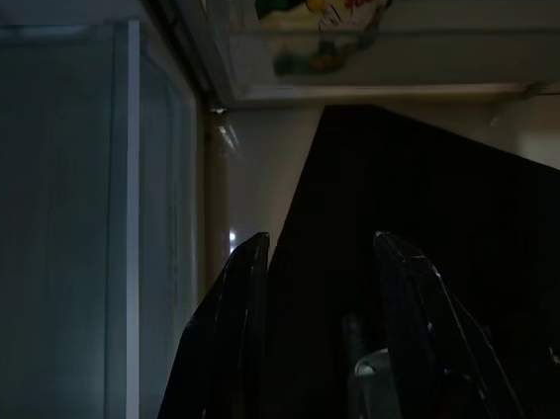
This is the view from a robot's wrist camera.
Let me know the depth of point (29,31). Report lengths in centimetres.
40.6 centimetres
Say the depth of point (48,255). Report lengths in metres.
0.398 metres
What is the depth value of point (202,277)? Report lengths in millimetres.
603 millimetres
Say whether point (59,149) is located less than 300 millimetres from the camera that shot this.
no
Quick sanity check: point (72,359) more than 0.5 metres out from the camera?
no
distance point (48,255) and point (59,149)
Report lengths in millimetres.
107 millimetres
